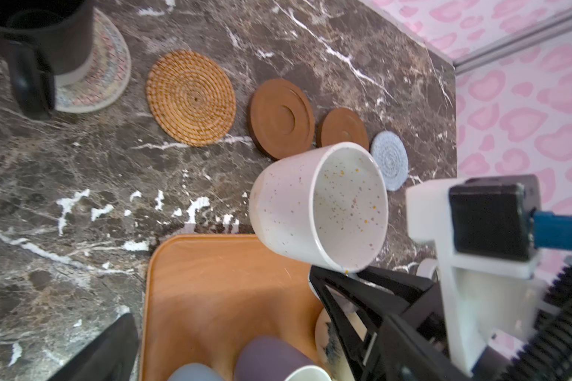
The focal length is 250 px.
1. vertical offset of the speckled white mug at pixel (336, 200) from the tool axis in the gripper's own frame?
down 3.5 centimeters
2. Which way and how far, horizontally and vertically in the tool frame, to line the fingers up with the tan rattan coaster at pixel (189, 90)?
left 7.5 centimeters and up 4.9 centimeters
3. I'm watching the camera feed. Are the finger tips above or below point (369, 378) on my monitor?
above
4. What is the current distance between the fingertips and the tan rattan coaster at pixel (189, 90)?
26.7 centimeters
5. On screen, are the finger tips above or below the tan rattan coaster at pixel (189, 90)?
below
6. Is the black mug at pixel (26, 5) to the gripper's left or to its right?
left
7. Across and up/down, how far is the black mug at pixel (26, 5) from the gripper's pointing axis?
left 19.9 centimeters and up 12.2 centimeters
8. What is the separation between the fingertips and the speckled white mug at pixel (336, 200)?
17.5 centimeters
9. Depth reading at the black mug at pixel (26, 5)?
21.9 centimeters
